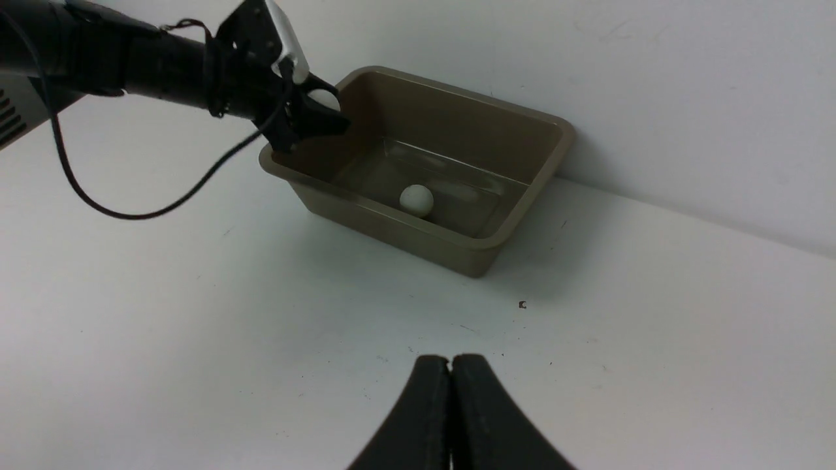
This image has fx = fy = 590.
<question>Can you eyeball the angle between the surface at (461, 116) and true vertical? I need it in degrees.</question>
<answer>1</answer>
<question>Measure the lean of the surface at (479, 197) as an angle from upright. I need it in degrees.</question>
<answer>90</answer>
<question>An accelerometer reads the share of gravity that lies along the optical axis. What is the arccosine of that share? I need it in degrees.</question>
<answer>43</answer>
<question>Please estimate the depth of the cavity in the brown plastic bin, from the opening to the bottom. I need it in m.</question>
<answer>0.096</answer>
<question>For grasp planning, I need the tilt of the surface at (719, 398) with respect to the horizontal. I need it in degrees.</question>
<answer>0</answer>
